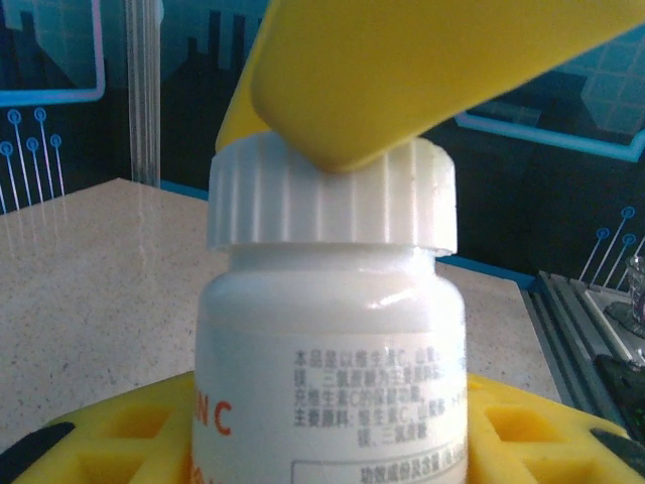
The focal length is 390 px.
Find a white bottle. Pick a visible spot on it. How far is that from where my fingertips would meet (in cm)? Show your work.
Where the fingertips would meet: pixel (327, 385), depth ≈ 9.3 cm
White bottle: pixel (330, 365), depth ≈ 4.4 cm
Ahead = object depth - fingertip depth = 4.4 - 9.3 = -4.9 cm
Right of the fingertips ≈ 0.0 cm
Down from the fingertips ≈ -2.0 cm
Total distance = sqrt(ahead^2 + right^2 + down^2) = sqrt((-4.9)^2 + 0.0^2 + (-2.0)^2) = 5.3 cm
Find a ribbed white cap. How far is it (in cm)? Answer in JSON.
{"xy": [269, 197], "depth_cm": 4.9}
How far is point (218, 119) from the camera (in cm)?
69.2
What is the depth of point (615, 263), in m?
0.597
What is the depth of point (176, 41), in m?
0.659
